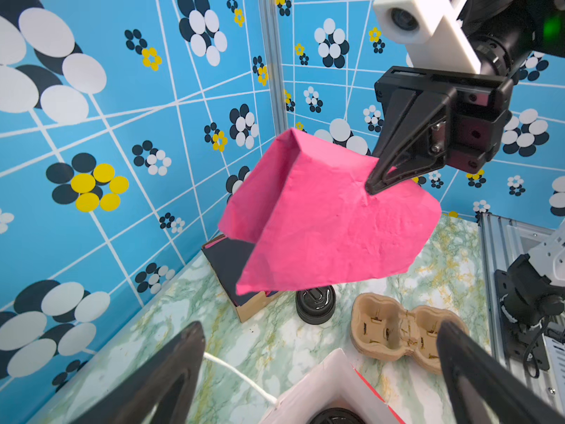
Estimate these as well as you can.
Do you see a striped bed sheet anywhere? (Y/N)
N
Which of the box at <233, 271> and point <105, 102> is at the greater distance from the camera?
box at <233, 271>
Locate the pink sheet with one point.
<325, 227>
